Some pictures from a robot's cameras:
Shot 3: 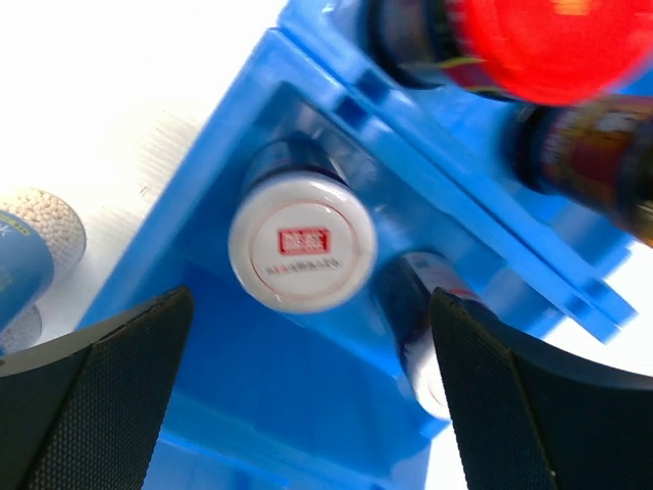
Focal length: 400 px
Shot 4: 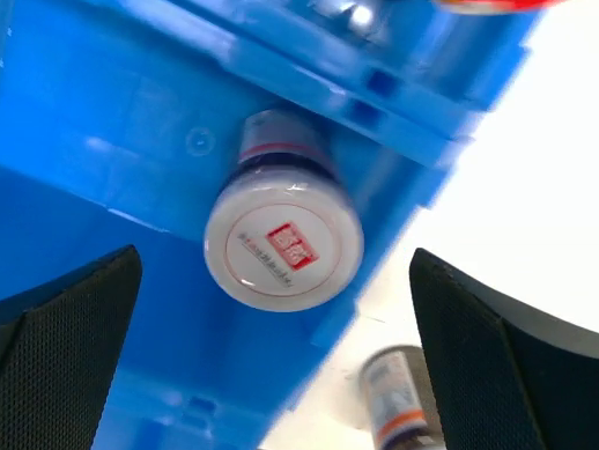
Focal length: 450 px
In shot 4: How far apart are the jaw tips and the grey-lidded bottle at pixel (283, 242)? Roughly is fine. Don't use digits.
Two centimetres
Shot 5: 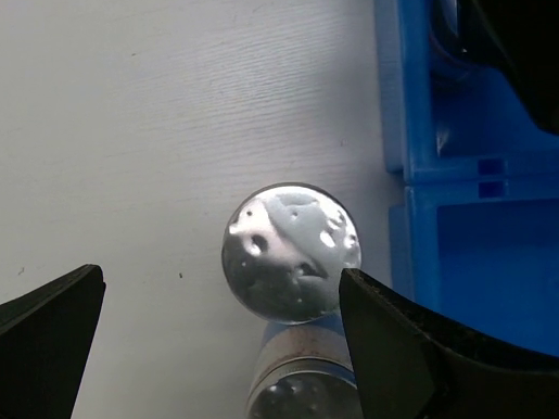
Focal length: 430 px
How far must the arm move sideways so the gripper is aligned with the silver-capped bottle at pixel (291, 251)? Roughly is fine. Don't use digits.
Right by three centimetres
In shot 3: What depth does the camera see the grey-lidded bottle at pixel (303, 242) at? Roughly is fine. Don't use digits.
Sixteen centimetres
